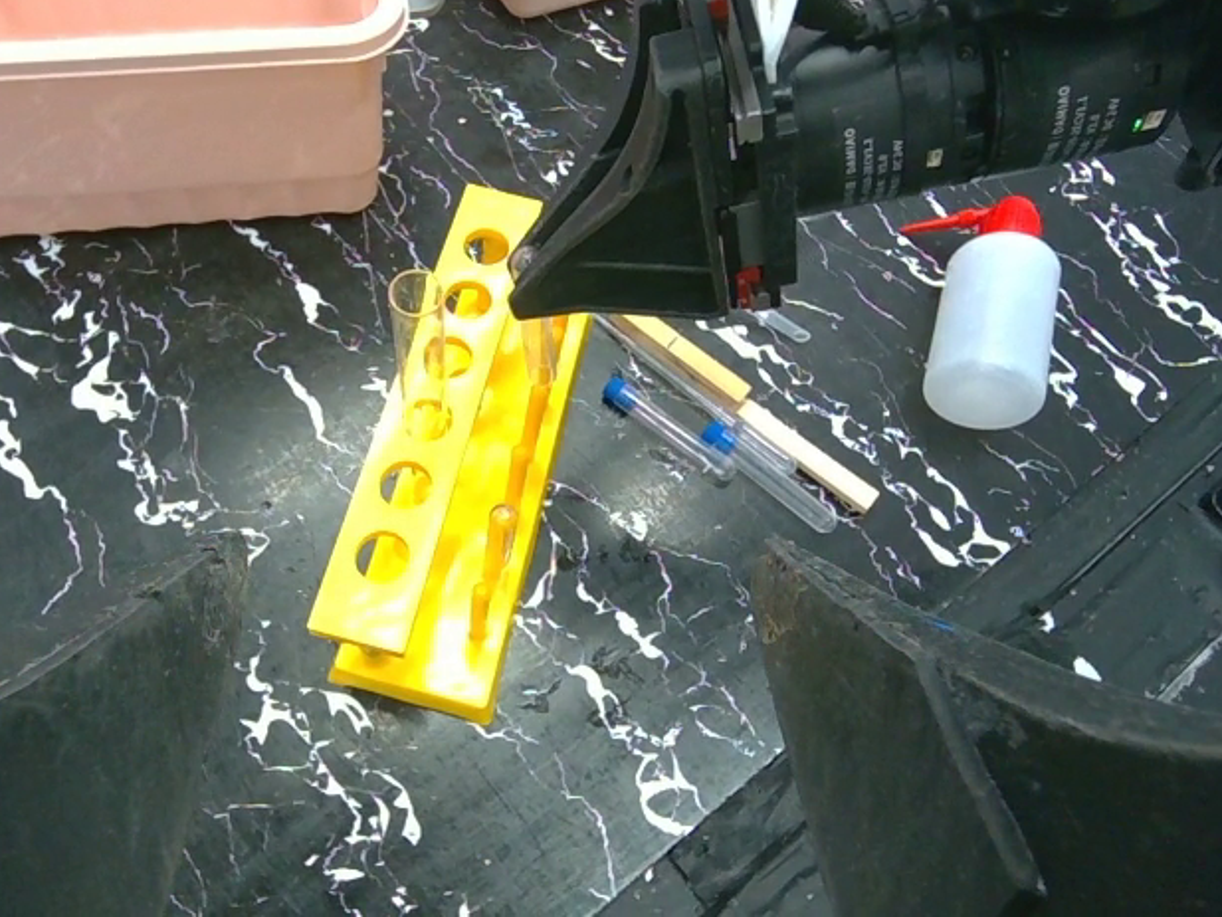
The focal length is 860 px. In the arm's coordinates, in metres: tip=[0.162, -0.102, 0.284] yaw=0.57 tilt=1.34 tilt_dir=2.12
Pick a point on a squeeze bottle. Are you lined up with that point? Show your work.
Squeeze bottle: pixel (989, 333)
Going straight down, the gripper lands at: (453, 751)
Offset right in the picture ≈ 0.275 m
Offset up in the picture ≈ 0.206 m
Picture right, in the arm's axes = (cos(yaw), sin(yaw)) = (cos(0.57), sin(0.57)) = (0.842, 0.540)
Picture up, in the arm's axes = (-sin(yaw), cos(yaw)) = (-0.540, 0.842)
Move = offset right · picture right + offset up · picture up = 0.275 · (0.842, 0.540) + 0.206 · (-0.540, 0.842) = (0.120, 0.322) m
Goal = tip + move = (0.162, -0.102) + (0.120, 0.322) = (0.282, 0.220) m
Length of the move = √(0.120² + 0.322²) = 0.344 m
Lined up (within 0.02 m)? 0.344 ≥ 0.02, so no
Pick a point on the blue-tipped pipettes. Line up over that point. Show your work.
Blue-tipped pipettes: pixel (717, 434)
Going straight down, the gripper lands at: (453, 751)
Offset right in the picture ≈ 0.137 m
Offset up in the picture ≈ 0.163 m
Picture right, in the arm's axes = (cos(yaw), sin(yaw)) = (cos(0.57), sin(0.57)) = (0.842, 0.540)
Picture up, in the arm's axes = (-sin(yaw), cos(yaw)) = (-0.540, 0.842)
Move = offset right · picture right + offset up · picture up = 0.137 · (0.842, 0.540) + 0.163 · (-0.540, 0.842) = (0.027, 0.211) m
Goal = tip + move = (0.162, -0.102) + (0.027, 0.211) = (0.189, 0.109) m
Length of the move = √(0.027² + 0.211²) = 0.213 m
Already lined up (within 0.02 m)? 0.213 ≥ 0.02, so no
